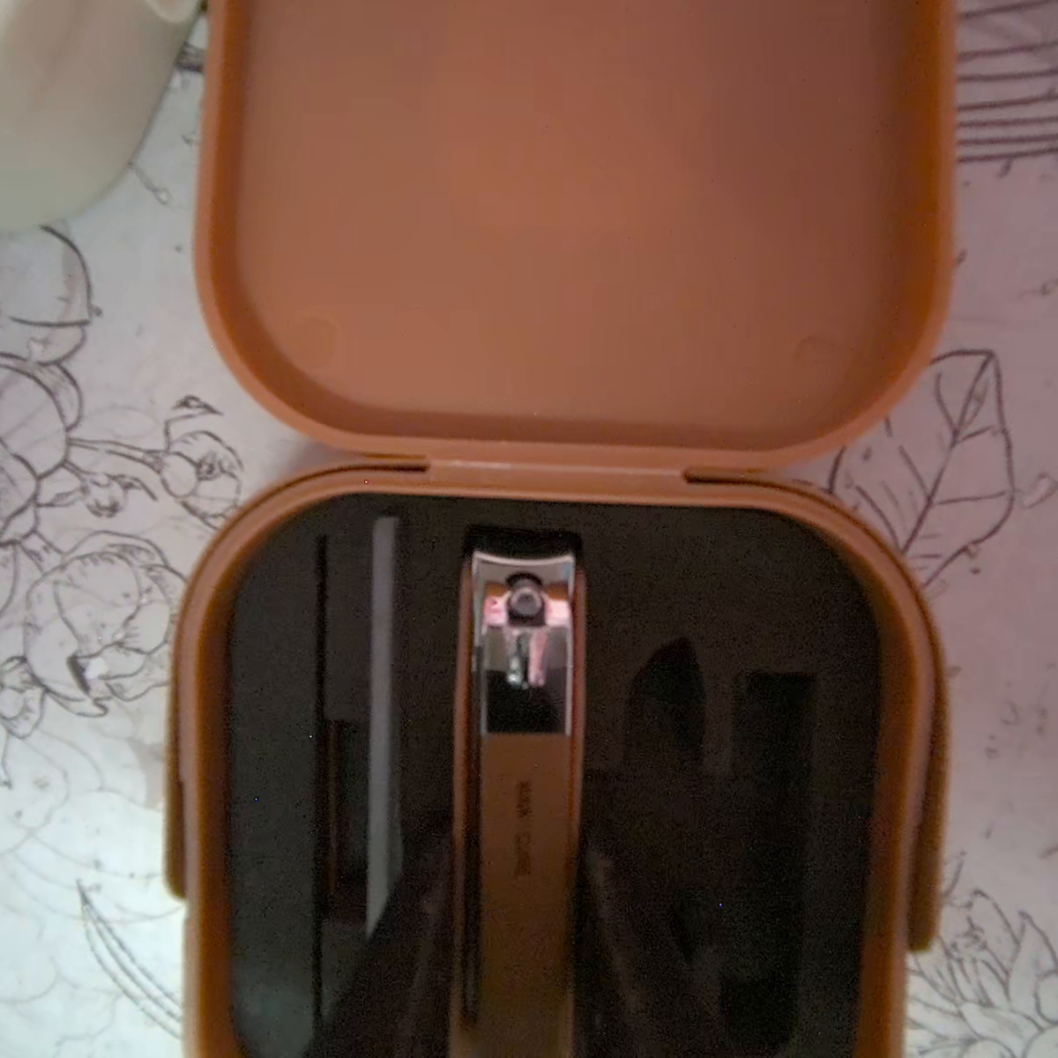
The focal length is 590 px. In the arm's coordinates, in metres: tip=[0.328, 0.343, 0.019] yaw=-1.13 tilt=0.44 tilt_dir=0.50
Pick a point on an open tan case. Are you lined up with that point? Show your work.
Open tan case: pixel (200, 778)
Where the gripper would land: (525, 854)
Offset right in the image ≈ -0.049 m
Offset up in the image ≈ 0.013 m
Image right, in the arm's axes = (cos(yaw), sin(yaw)) = (cos(-1.13), sin(-1.13)) = (0.427, -0.904)
Image up, in the arm's axes = (-sin(yaw), cos(yaw)) = (0.904, 0.427)
Move = offset right × image right + offset up × image up = -0.049 × (0.427, -0.904) + 0.013 × (0.904, 0.427) = (-0.009, 0.050) m
Goal = tip + move = (0.328, 0.343) + (-0.009, 0.050) = (0.319, 0.393) m
Distance to move = √((-0.009)² + 0.050²) = 0.051 m
Lined up (within 0.02 m)? 0.051 ≥ 0.02, so no
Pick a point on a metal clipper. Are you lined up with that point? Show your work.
Metal clipper: pixel (522, 733)
Where the gripper would land: (525, 854)
Offset right in the image ≈ 0.000 m
Offset up in the image ≈ 0.023 m
Image right, in the arm's axes = (cos(yaw), sin(yaw)) = (cos(-1.13), sin(-1.13)) = (0.427, -0.904)
Image up, in the arm's axes = (-sin(yaw), cos(yaw)) = (0.904, 0.427)
Move = offset right × image right + offset up × image up = 0.000 × (0.427, -0.904) + 0.023 × (0.904, 0.427) = (0.021, 0.010) m
Goal = tip + move = (0.328, 0.343) + (0.021, 0.010) = (0.349, 0.353) m
Distance to move = √(0.021² + 0.010²) = 0.023 m
Lined up (within 0.02 m)? 0.023 ≥ 0.02, so no
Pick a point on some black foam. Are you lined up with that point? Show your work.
Black foam: pixel (742, 587)
Where the gripper would land: (525, 854)
Offset right in the image ≈ 0.033 m
Offset up in the image ≈ 0.041 m
Image right, in the arm's axes = (cos(yaw), sin(yaw)) = (cos(-1.13), sin(-1.13)) = (0.427, -0.904)
Image up, in the arm's axes = (-sin(yaw), cos(yaw)) = (0.904, 0.427)
Move = offset right × image right + offset up × image up = 0.033 × (0.427, -0.904) + 0.041 × (0.904, 0.427) = (0.051, -0.012) m
Goal = tip + move = (0.328, 0.343) + (0.051, -0.012) = (0.379, 0.331) m
Distance to move = √(0.051² + (-0.012)²) = 0.052 m
Lined up (within 0.02 m)? 0.052 ≥ 0.02, so no
